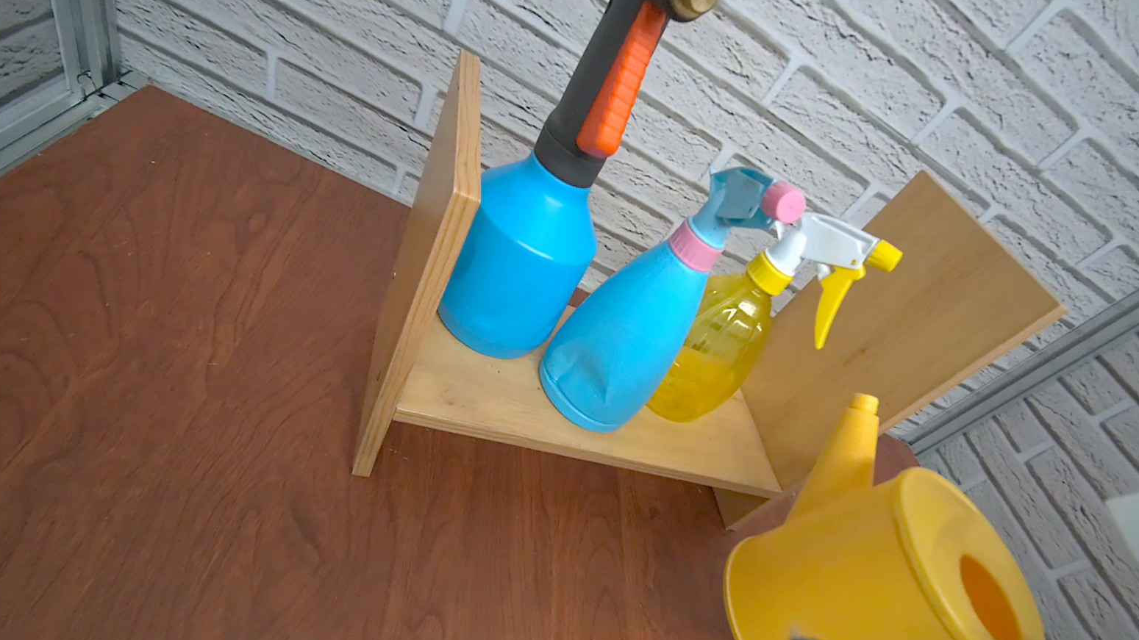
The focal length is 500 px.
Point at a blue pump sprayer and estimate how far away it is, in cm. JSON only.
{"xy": [612, 350], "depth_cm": 32.8}
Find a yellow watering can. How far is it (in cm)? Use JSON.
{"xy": [887, 574], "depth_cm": 22.6}
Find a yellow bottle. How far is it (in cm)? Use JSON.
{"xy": [730, 328], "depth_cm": 37.0}
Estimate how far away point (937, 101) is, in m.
0.502
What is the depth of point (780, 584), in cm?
27.1
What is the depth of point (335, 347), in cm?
40.5
